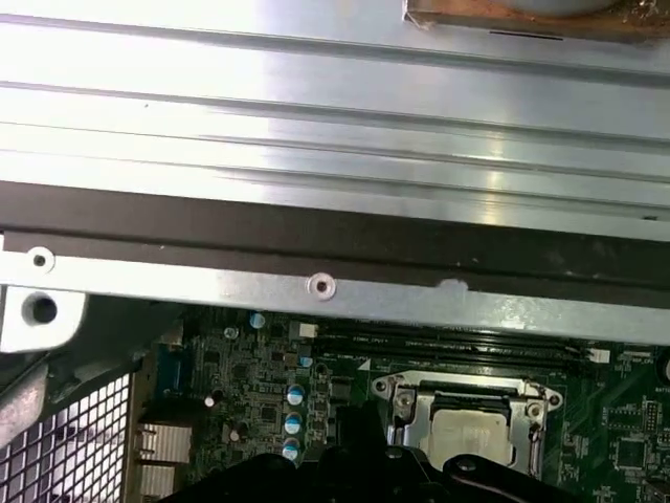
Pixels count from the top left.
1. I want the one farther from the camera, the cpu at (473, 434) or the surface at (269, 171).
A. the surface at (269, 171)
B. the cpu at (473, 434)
A
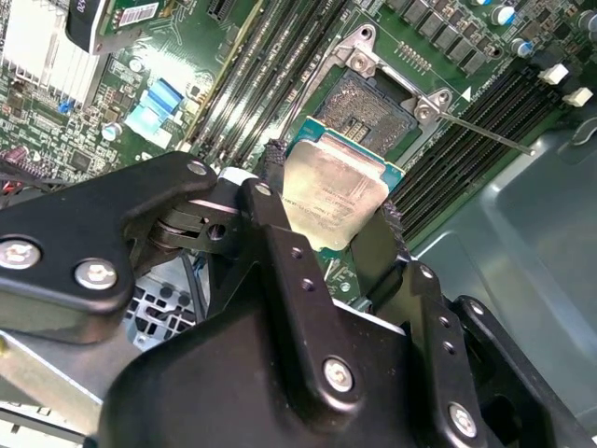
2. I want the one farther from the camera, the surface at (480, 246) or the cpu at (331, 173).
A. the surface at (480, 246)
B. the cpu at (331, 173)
A
